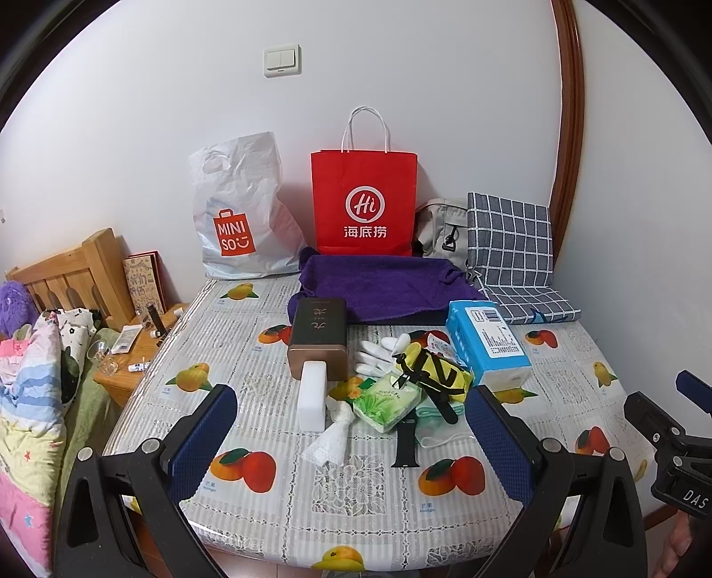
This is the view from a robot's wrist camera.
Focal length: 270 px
Q: Which has the larger distance to the camera, the spot at pixel column 360, row 379 or the spot at pixel column 572, row 296?
A: The spot at pixel column 572, row 296
Q: What's the camera's distance to the spot at pixel column 357, row 226? Report lengths in centimeters.
A: 60.1 centimeters
Q: What's the depth to the spot at pixel column 351, row 435? Report lengths in centimeters.
A: 31.3 centimeters
Q: For the spot at pixel column 138, row 354 and the spot at pixel column 238, row 178, whose distance to the camera is larger?
A: The spot at pixel column 138, row 354
Q: I'd like the distance from the camera to the spot at pixel column 228, row 289. Report lengths in centimeters.
A: 57.3 centimeters
Q: Checking: how far is the spot at pixel column 351, row 435 from the spot at pixel column 357, row 226? Report lengths in centimeters.
A: 44.7 centimeters
